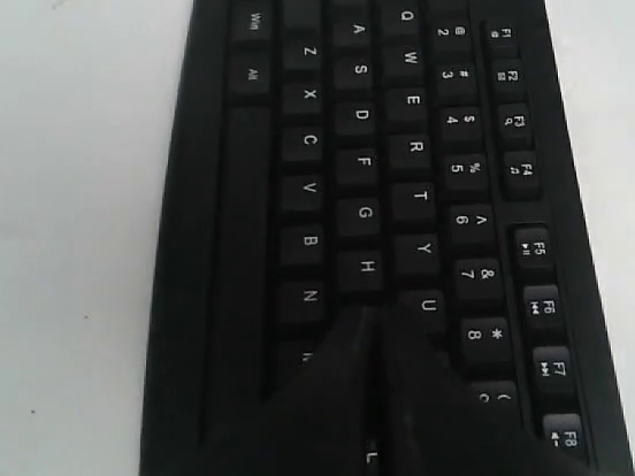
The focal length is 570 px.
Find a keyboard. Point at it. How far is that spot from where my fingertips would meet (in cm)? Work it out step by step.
Where the fingertips would meet: at (374, 376), depth ≈ 12.0 cm
Keyboard: at (346, 136), depth ≈ 20.3 cm
Forward = object depth − fingertip depth = 20.3 − 12.0 = 8.3 cm
Right of the fingertips ≈ -0.9 cm
Down from the fingertips ≈ -6.3 cm
Straight-line distance = √(forward² + right² + down²) = √(8.3² + (-0.9)² + (-6.3)²) = 10.5 cm
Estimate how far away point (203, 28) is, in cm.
22.7
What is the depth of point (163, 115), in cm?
22.8
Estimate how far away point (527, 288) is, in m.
0.181
